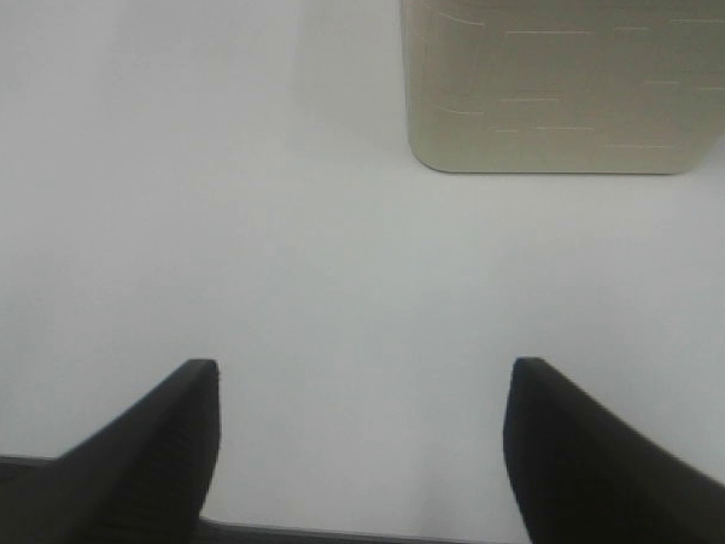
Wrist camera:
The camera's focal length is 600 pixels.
1. At what distance from the camera does the surface at [323, 458] appear?
1: 51 cm
2: 32 cm
3: 20 cm
4: 12 cm
2
2. Is the white table at [218, 218] in excess of 80 cm from the lens?
1: Yes
2: No
2
3. what depth is the beige bin at [568, 86] at
1: 34 cm
2: 12 cm
3: 20 cm
1
